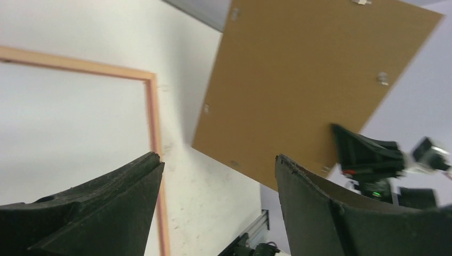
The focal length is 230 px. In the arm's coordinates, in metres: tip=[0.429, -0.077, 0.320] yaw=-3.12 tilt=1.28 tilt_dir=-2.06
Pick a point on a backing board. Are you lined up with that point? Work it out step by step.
Backing board: at (309, 80)
Going straight down, the gripper lands at: (27, 153)
Offset right in the image ≈ 0.291 m
Offset up in the image ≈ 0.134 m
Image right, in the arm's axes = (cos(yaw), sin(yaw)) = (cos(-3.12), sin(-3.12)) = (-1.000, -0.022)
Image up, in the arm's axes = (-sin(yaw), cos(yaw)) = (0.022, -1.000)
Move = offset right × image right + offset up × image up = 0.291 × (-1.000, -0.022) + 0.134 × (0.022, -1.000) = (-0.288, -0.140) m
Target = tip + move = (0.429, -0.077) + (-0.288, -0.140) = (0.141, -0.217) m
Length of the move = √((-0.288)² + (-0.140)²) = 0.320 m
Lined up (within 0.02 m)? 0.320 ≥ 0.02, so no
